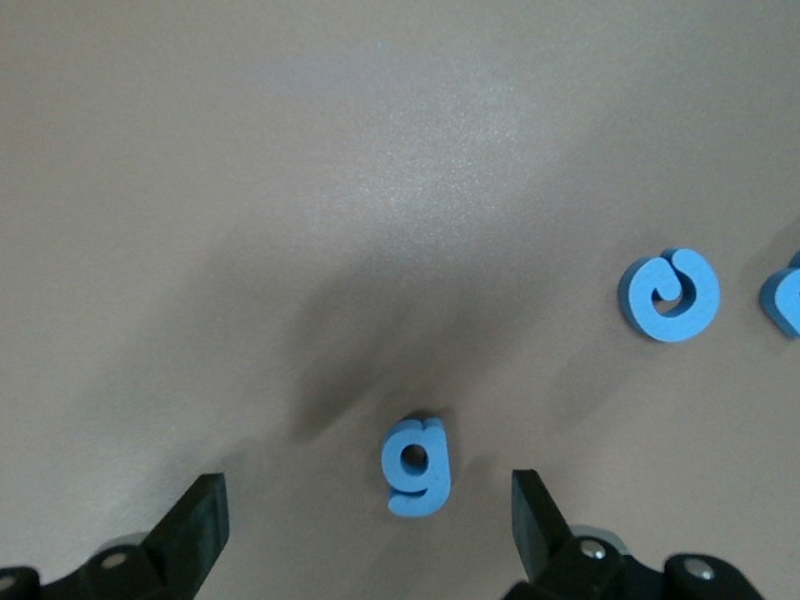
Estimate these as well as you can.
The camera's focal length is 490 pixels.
(1) What width must the gripper clear to close on the blue curled letter at pixel (668, 275)?
Solution: Roughly 3.4cm.
